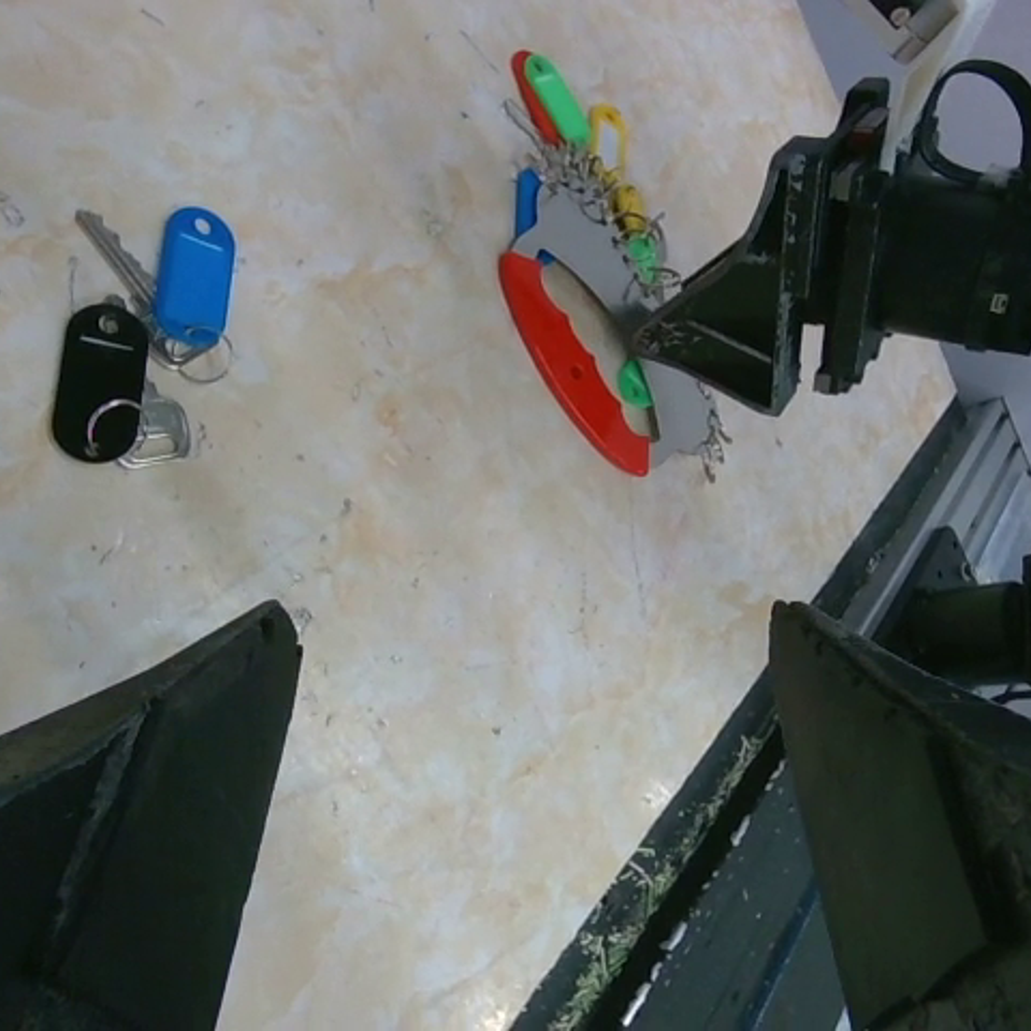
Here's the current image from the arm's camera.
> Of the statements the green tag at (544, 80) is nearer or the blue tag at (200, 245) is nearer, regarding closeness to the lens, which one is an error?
the green tag is nearer
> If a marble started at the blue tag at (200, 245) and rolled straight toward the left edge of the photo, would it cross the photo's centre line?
no
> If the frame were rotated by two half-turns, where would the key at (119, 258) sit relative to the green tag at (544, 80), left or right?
left
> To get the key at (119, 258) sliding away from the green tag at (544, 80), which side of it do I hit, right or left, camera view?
right
